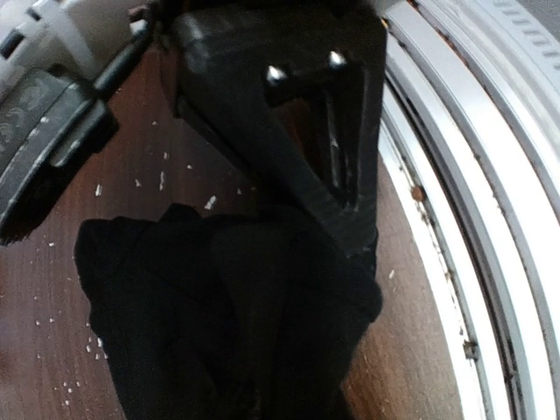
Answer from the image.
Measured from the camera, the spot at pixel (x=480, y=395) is 9.6 centimetres away.
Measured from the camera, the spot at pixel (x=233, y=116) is 7.0 centimetres away.
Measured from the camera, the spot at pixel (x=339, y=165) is 10.0 centimetres away.
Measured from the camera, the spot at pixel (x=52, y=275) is 17.7 centimetres away.
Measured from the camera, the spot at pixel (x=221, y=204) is 14.8 centimetres away.
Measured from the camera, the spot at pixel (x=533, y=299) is 9.4 centimetres away.
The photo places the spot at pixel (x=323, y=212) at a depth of 9.1 centimetres.
